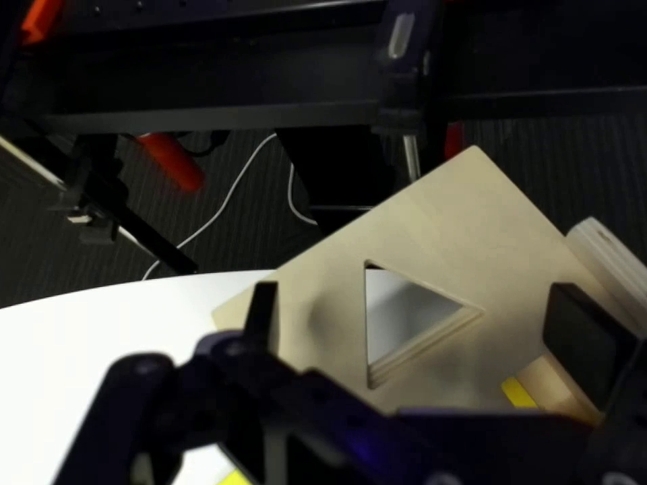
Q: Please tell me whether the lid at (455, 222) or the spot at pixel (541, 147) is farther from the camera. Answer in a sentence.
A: Of the lid at (455, 222) and the spot at pixel (541, 147), the one sitting further away is the spot at pixel (541, 147).
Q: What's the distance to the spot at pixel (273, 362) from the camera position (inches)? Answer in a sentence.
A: The spot at pixel (273, 362) lies at roughly 4.3 in from the camera.
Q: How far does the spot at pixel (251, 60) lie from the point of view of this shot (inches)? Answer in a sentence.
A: From the lens, the spot at pixel (251, 60) is about 9.1 in away.
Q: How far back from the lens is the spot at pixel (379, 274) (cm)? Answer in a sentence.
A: The estimated depth of the spot at pixel (379, 274) from the camera is 32.4 cm.
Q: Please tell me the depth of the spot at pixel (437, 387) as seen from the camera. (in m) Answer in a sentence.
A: The spot at pixel (437, 387) appears at a camera distance of 0.164 m.
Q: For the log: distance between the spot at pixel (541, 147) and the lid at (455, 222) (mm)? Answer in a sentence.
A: The direct distance between the spot at pixel (541, 147) and the lid at (455, 222) works out to 1099 mm.
